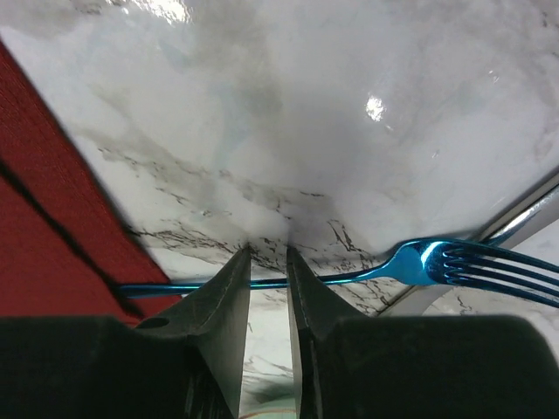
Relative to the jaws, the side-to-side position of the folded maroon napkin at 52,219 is 91mm to the left.
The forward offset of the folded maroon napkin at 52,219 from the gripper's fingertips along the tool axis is 10mm.
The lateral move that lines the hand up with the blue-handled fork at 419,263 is 63mm to the right.
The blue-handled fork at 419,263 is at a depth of 141mm.
